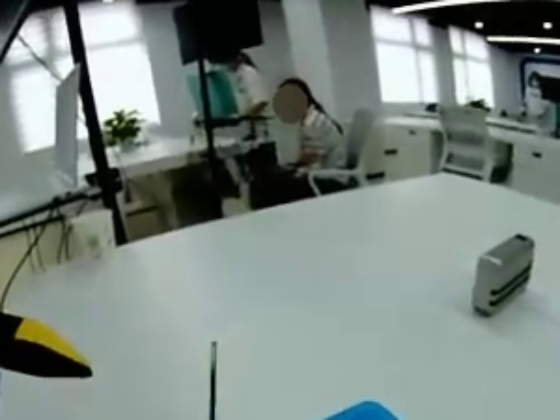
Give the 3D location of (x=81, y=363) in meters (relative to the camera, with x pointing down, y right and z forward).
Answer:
(0.079, -0.104, 0.177)

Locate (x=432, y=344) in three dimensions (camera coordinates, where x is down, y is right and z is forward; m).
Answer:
(0.123, 0.155, 0.353)

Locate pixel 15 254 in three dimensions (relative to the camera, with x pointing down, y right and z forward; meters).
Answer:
(0.325, -2.392, 3.004)

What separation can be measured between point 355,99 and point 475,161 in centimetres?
172.7

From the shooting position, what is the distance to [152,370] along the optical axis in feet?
1.088

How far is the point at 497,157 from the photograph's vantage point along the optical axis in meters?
2.568

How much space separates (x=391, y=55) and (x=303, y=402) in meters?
5.830

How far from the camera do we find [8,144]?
3.308 metres

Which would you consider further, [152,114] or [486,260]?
[152,114]

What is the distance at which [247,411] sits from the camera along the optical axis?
27.9 cm

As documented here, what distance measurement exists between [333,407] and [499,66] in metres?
7.924

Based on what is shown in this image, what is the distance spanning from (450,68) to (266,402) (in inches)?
274.58

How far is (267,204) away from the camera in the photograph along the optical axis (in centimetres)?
234.3

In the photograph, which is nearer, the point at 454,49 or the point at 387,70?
the point at 387,70

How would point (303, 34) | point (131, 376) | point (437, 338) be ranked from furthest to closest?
point (303, 34), point (437, 338), point (131, 376)

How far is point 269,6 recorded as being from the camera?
4542 millimetres

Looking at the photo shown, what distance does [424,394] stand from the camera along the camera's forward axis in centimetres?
28.7

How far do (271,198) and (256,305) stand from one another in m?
1.898

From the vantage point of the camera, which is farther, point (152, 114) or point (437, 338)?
point (152, 114)

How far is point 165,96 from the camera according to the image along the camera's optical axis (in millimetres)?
4224

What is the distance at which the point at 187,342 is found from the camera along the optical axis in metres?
0.378

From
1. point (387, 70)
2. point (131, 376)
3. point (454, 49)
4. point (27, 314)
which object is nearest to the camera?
point (131, 376)

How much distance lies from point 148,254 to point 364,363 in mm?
432
